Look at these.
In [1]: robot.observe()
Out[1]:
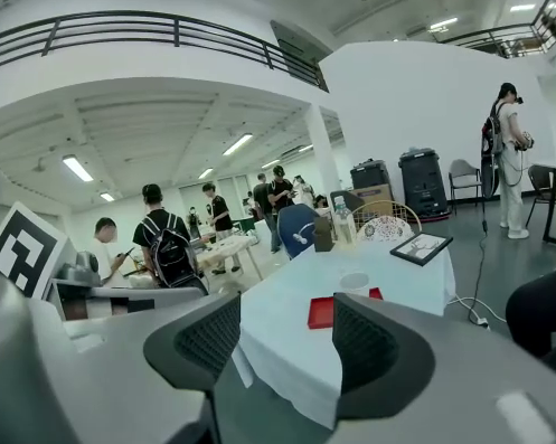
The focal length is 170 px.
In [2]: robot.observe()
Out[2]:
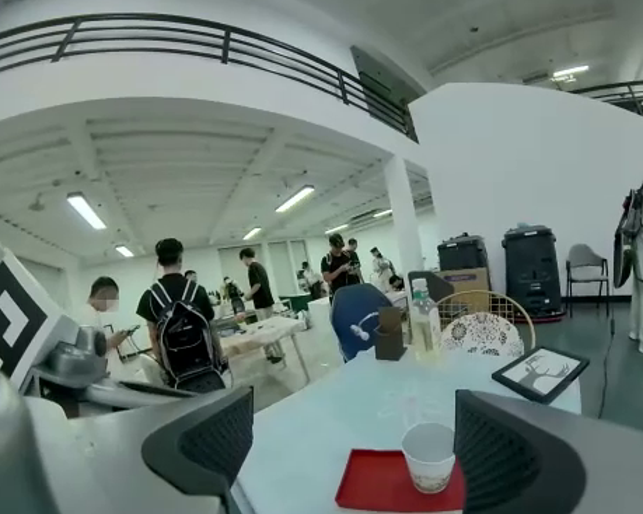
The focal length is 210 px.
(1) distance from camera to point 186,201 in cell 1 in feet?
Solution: 18
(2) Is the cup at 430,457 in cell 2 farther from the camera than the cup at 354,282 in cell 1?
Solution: Nope
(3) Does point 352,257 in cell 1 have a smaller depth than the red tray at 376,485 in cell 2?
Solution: Nope
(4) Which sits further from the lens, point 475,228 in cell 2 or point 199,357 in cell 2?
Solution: point 475,228 in cell 2
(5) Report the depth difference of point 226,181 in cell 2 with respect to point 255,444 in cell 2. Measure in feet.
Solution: 9
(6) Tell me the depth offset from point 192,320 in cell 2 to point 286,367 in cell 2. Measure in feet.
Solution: 5
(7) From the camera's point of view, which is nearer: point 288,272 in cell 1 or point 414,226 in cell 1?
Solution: point 288,272 in cell 1
